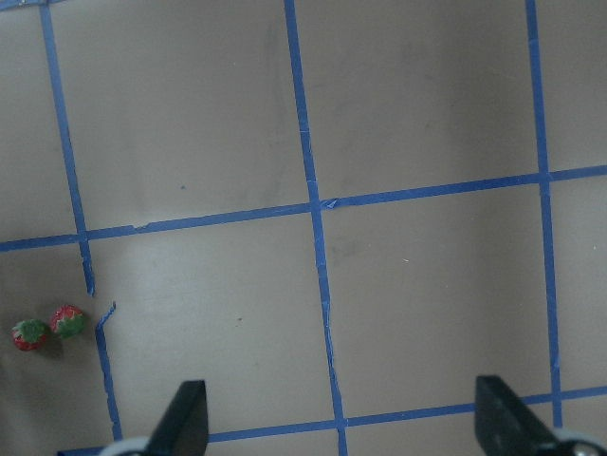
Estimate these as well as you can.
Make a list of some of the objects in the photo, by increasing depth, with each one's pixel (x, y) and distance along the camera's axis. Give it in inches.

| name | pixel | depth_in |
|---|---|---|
| red strawberry | [67, 321] | 17.1 |
| red strawberry | [29, 334] | 17.3 |

